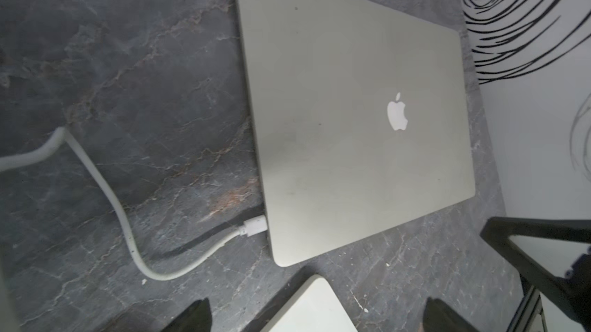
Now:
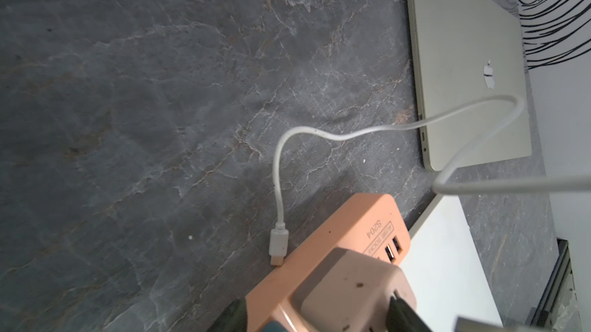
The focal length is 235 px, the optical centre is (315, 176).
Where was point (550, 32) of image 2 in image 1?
[507, 40]
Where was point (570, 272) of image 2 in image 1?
[539, 312]
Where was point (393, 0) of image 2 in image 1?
[215, 39]
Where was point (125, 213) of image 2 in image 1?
out of view
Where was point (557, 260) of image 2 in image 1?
[521, 302]
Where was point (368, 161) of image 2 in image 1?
[154, 279]
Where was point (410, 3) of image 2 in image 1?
[242, 41]
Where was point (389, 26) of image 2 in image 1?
[206, 76]
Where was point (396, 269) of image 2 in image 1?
out of view
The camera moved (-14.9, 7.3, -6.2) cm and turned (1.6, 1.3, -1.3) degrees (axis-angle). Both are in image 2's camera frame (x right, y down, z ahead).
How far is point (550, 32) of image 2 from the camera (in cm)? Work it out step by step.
Same point in image 1: (507, 40)
Lens distortion: small, but non-square pixels can throw off triangulation
Depth: about 45.3 cm
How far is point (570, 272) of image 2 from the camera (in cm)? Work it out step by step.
Same point in image 1: (539, 312)
Lens distortion: small, but non-square pixels can throw off triangulation
Depth: about 52.8 cm
